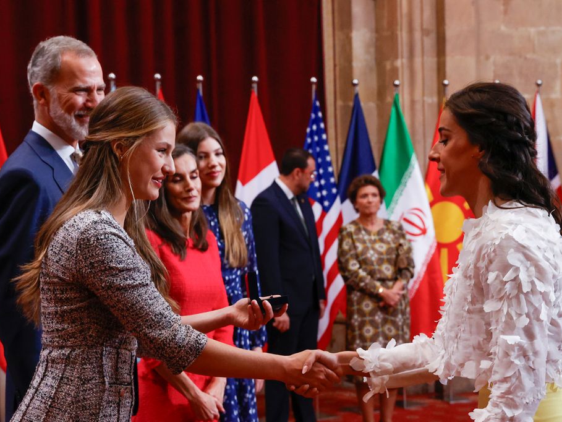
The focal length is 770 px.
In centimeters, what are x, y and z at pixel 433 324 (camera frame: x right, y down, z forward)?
(111, 83, 559)

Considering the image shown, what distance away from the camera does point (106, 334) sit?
168 cm

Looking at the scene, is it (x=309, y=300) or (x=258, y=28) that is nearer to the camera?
(x=309, y=300)

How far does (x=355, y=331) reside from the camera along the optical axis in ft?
17.0

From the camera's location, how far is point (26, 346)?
214 centimetres

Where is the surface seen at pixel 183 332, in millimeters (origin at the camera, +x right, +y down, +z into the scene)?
(-218, 271, 1709)

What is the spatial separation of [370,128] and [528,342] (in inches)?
190

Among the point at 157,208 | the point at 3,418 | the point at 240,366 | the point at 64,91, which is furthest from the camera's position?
the point at 3,418

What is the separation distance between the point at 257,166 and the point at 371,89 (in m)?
1.45

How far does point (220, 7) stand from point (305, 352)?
450cm

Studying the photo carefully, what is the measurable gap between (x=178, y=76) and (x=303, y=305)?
6.83 feet

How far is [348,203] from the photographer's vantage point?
224 inches

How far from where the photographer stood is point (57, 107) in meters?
2.44

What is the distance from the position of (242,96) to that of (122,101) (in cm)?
424

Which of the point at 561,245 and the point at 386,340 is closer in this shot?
the point at 561,245

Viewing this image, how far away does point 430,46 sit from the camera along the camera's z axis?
6171 millimetres

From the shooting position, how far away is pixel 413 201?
18.1 feet

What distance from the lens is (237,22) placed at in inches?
238

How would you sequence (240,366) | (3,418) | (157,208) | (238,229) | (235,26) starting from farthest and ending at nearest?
(235,26) → (3,418) → (238,229) → (157,208) → (240,366)

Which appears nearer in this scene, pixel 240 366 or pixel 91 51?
pixel 240 366

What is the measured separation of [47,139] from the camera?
2.42 metres

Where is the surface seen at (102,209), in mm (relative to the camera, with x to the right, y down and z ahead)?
(-404, -3, 1735)

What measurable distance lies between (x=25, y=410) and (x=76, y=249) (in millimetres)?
367
